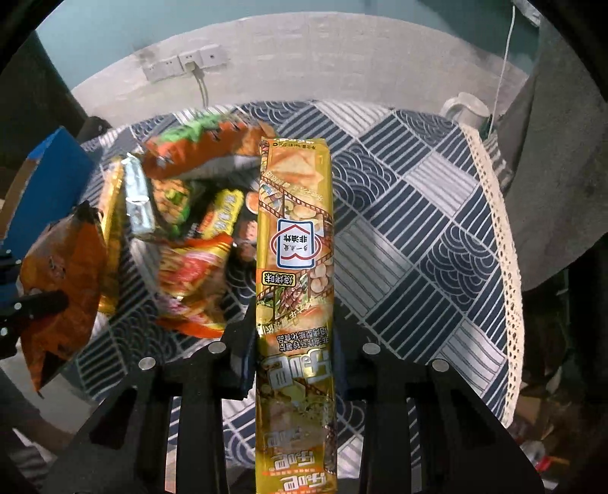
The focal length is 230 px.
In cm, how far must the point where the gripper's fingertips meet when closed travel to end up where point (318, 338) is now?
3.8

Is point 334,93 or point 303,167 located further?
point 334,93

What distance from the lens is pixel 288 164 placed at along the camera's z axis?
0.120m

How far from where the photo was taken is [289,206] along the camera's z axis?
0.111 meters

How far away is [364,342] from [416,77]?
84.7cm

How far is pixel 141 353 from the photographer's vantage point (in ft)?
0.591

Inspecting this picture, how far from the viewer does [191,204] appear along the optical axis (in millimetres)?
208

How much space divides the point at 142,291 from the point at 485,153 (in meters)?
0.457

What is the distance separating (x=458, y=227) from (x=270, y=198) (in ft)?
0.684

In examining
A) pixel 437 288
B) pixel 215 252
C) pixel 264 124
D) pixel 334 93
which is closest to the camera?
pixel 215 252

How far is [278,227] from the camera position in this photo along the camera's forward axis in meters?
0.107

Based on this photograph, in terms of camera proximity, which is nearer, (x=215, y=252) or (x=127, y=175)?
(x=215, y=252)

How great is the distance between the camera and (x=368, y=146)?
0.833ft

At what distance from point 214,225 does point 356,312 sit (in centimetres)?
15.1

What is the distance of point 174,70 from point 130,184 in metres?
0.721

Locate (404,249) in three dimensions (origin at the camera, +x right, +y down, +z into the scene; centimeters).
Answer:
(10.8, 0.3, 21.1)

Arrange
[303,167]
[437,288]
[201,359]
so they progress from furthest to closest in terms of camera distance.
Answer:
[437,288]
[303,167]
[201,359]

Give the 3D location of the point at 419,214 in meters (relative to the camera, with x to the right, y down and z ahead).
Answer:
(0.132, -0.033, 0.221)

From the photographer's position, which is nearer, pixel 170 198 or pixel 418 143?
pixel 170 198

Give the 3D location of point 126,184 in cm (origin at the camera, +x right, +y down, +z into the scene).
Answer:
(-20.1, -7.4, 22.1)

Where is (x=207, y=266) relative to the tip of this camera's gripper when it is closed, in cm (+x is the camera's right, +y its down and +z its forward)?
(-6.6, -2.1, 3.7)

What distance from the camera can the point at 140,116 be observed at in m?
0.782

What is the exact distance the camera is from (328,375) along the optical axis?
89 millimetres

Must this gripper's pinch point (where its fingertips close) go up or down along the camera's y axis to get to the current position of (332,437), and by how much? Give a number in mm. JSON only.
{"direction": "down", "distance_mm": 51}

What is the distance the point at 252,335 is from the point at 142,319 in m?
0.185

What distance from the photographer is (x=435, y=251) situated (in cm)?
20.4

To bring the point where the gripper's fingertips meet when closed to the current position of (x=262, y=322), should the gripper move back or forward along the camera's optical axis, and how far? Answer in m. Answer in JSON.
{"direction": "back", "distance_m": 0.036}
